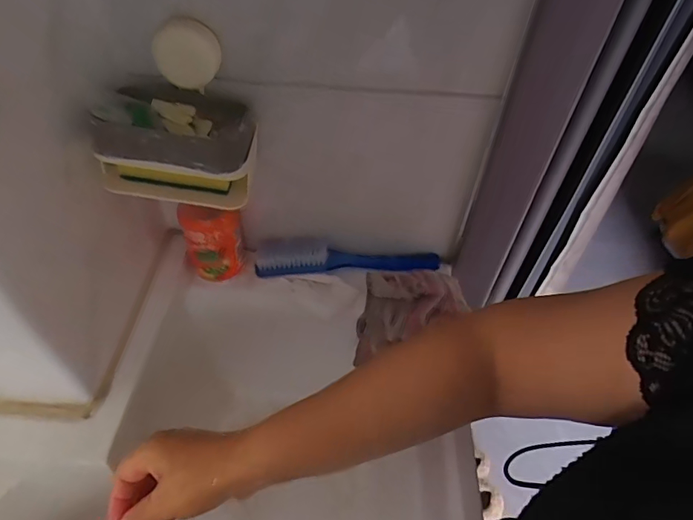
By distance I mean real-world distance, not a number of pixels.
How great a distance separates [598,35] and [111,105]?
0.431 m

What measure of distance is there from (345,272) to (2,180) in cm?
35.9

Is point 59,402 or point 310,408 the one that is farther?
point 59,402

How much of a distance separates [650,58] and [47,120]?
0.726 metres

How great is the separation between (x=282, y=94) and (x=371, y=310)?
0.854 ft

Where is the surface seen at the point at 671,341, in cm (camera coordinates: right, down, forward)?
(16.9, 4.3, 23.8)

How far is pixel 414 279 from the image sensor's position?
528 millimetres

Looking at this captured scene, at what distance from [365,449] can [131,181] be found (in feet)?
1.035

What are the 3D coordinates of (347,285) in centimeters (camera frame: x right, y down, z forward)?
(0.1, 3.2, 56.1)

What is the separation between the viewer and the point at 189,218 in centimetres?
49.9

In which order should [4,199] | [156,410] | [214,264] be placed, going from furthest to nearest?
[156,410] → [214,264] → [4,199]

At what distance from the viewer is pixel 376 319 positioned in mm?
539

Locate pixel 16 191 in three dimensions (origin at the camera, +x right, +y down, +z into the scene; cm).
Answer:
(-23.1, -4.8, 31.7)

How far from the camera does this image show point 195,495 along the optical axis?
0.324 metres

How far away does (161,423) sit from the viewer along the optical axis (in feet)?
2.109

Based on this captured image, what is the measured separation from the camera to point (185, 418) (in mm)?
655

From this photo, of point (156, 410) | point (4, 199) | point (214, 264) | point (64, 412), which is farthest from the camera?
point (156, 410)

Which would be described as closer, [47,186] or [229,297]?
[47,186]

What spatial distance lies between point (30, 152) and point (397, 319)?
0.371 metres

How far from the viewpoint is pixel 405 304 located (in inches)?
20.39

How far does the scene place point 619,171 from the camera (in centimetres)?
82.0

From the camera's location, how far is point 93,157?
0.385 m

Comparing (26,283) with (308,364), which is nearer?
(26,283)
